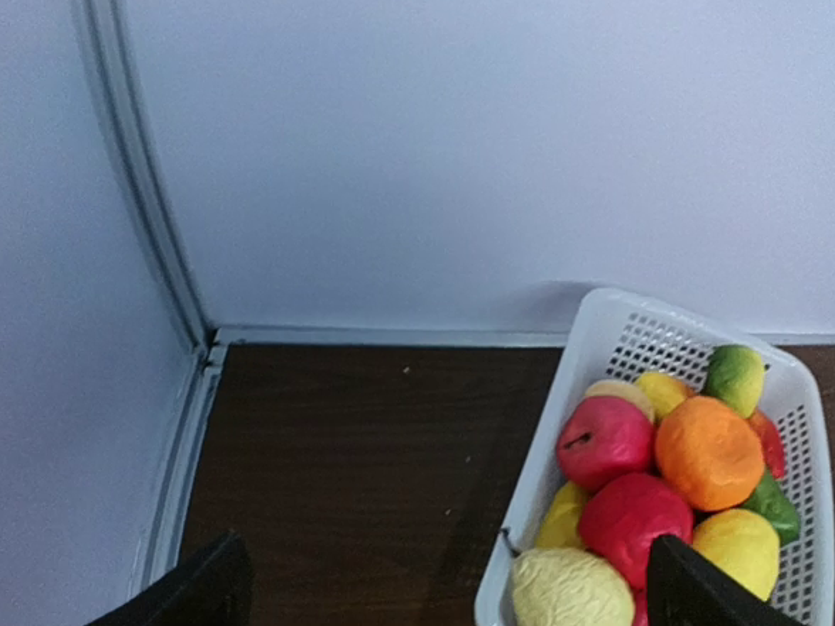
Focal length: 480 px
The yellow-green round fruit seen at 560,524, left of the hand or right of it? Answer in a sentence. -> It's right for the yellow-green round fruit seen at 560,524.
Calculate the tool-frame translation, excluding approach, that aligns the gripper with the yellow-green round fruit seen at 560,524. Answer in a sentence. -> To line the gripper up with the yellow-green round fruit seen at 560,524 in its own frame, it should move 8.3 cm to the right and 18.3 cm down.
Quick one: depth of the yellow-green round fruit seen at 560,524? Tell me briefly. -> 32.3 cm, roughly.
